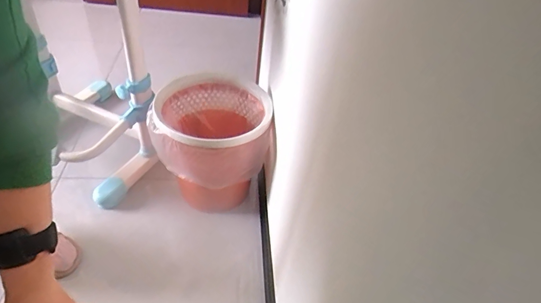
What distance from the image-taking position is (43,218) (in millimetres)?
359

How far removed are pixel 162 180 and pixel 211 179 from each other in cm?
24.7

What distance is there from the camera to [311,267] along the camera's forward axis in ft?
1.839

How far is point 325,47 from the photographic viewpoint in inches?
22.20

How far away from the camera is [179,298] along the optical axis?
92.0cm

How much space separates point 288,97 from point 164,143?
28.5 centimetres

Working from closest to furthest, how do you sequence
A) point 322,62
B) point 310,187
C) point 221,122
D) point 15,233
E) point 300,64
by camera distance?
point 15,233, point 310,187, point 322,62, point 300,64, point 221,122

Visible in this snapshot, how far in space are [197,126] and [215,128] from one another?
0.146 ft

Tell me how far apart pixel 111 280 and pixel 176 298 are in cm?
16.5

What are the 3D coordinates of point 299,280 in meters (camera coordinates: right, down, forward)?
(0.048, 0.214, 0.608)

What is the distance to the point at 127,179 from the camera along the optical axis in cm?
100.7

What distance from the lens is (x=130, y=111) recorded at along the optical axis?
0.914m

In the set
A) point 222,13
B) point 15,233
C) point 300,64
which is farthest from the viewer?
point 222,13

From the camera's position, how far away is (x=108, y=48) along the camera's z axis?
1943 millimetres

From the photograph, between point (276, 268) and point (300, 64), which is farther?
point (276, 268)

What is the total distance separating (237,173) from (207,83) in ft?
0.825

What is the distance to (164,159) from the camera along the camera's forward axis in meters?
0.841

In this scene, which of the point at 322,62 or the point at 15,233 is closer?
the point at 15,233

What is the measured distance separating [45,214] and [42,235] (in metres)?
0.023

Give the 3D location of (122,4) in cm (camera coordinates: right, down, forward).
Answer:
(-30.4, -30.4, 75.8)

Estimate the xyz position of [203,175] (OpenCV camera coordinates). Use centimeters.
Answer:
(-15.0, 5.3, 82.4)

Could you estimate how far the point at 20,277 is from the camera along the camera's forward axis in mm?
360
